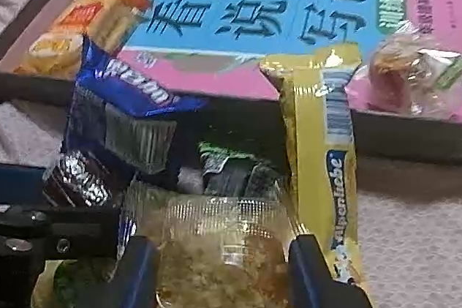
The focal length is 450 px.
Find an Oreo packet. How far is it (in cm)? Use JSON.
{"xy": [126, 120], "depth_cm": 17.6}
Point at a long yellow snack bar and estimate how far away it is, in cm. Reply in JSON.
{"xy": [312, 100], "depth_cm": 14.5}
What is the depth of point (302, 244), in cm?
11.1
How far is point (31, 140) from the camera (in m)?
0.226
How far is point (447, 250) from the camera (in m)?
0.161
